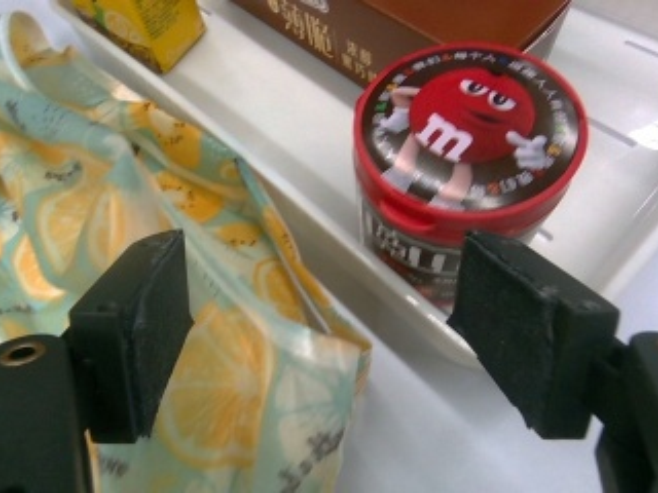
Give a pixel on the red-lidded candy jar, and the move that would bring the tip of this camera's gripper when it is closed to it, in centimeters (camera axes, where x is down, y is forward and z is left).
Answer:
[469,134], offset (-3.7, 1.3, -3.8)

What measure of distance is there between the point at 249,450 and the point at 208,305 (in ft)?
0.136

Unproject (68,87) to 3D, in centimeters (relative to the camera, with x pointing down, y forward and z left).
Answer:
(-7.9, 21.2, 12.9)

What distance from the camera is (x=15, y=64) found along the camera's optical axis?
166mm

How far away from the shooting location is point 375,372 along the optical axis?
0.179m

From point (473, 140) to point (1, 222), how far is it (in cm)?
23.5

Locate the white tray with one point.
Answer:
(644,155)

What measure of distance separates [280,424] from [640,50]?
0.251m

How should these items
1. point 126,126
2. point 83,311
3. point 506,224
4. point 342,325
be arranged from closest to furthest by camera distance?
point 83,311
point 506,224
point 342,325
point 126,126

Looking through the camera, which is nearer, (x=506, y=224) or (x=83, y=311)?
(x=83, y=311)

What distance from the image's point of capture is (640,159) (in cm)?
20.7

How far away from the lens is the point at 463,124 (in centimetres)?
12.8

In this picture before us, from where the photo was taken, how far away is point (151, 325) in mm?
74

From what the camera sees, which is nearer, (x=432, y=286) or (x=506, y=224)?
(x=506, y=224)

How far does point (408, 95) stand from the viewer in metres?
0.135

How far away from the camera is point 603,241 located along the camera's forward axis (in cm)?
19.1

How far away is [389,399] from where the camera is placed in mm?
175

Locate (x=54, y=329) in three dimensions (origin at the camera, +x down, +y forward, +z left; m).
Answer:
(0.038, 0.195, 0.125)

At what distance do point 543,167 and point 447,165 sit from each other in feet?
0.080
